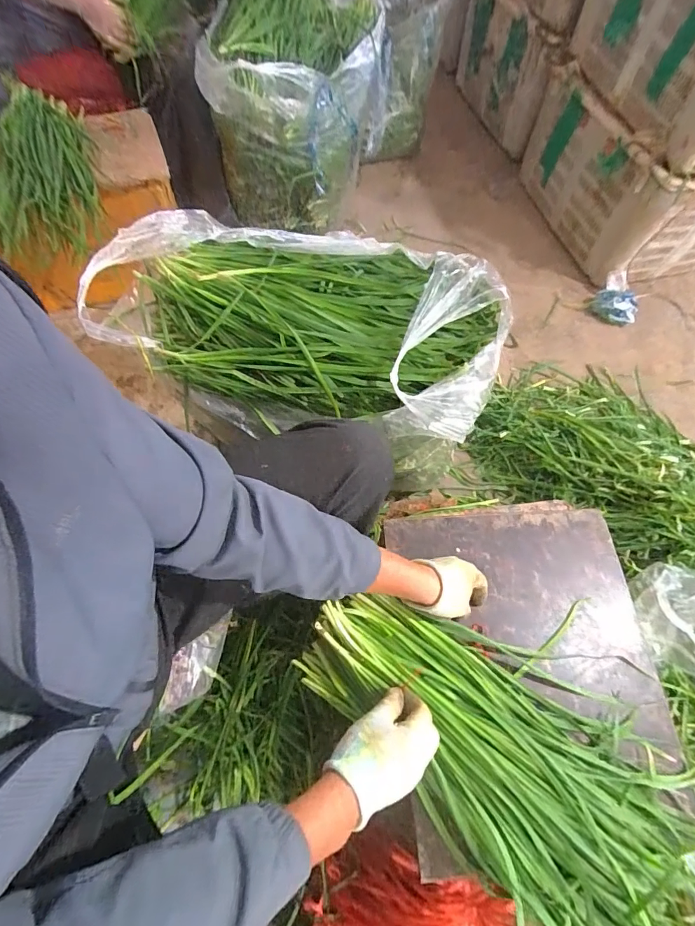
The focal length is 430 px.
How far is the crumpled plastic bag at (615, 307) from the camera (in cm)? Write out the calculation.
Edge pixels: (586, 307), (637, 307)
Actual size: about 15.1 cm
Size in the image = 637 - 586 = 51 px
Depth = focal length * actual size / size in the image = 430 * 15.1 / 51 = 127.3 cm
